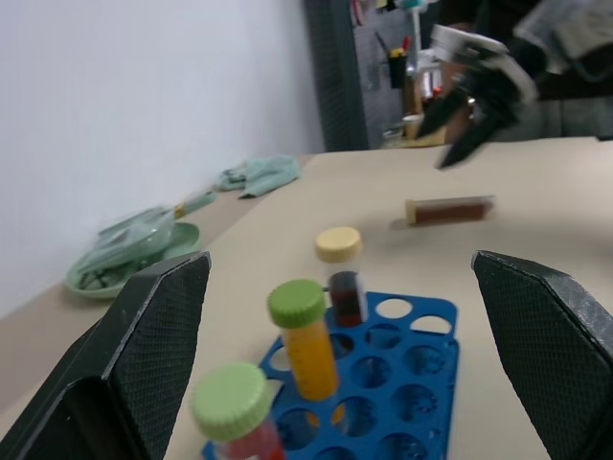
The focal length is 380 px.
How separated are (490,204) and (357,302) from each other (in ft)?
1.009

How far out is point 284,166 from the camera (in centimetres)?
81.2

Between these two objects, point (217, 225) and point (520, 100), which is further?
point (217, 225)

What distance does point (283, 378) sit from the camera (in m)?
0.260

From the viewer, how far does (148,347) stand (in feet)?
0.218

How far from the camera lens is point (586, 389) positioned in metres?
0.062

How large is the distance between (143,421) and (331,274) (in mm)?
215

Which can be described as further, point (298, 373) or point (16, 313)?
point (16, 313)

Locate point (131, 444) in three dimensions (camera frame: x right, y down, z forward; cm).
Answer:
(-2.8, 3.5, 6.2)

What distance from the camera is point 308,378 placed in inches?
9.14

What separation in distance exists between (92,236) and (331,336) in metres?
0.504

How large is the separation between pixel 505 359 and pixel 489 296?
0.015 metres

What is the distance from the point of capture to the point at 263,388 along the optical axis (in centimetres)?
16.6

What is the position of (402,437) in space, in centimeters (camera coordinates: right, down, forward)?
(5.5, 11.5, 20.8)

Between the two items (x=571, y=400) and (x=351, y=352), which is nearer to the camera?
(x=571, y=400)

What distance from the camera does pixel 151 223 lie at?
0.553m

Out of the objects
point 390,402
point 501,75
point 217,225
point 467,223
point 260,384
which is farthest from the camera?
point 217,225

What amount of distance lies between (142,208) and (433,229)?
20.72 inches

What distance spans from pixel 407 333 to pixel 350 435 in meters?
0.088

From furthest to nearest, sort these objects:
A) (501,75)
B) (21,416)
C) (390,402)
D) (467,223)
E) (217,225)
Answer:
(217,225)
(467,223)
(501,75)
(390,402)
(21,416)

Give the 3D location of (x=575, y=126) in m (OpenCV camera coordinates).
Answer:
(0.589, -0.226, 0.808)

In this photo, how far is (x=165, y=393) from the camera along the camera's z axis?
0.071 m

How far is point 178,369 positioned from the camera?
7.7cm
